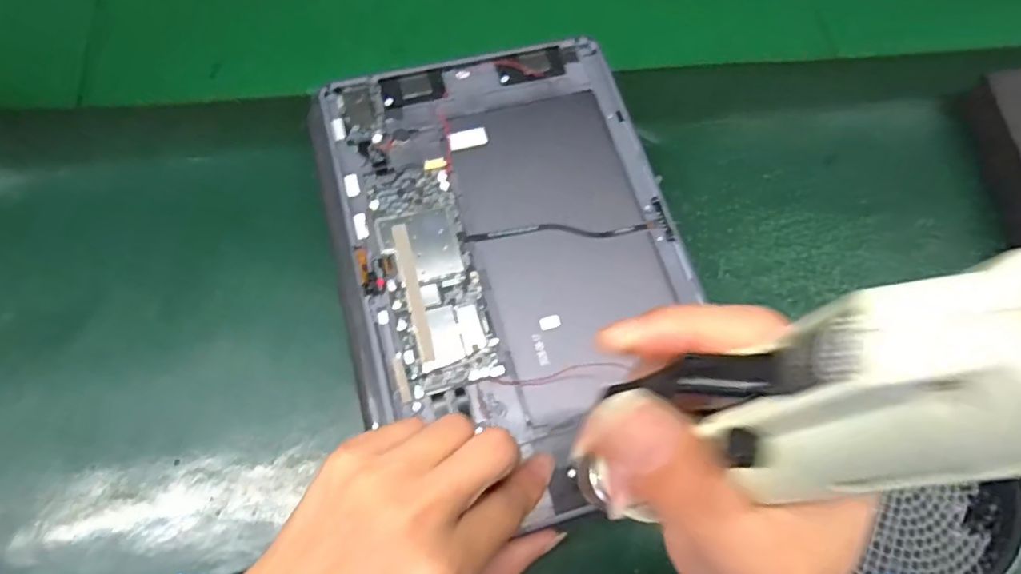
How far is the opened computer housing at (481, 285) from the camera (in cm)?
30.0
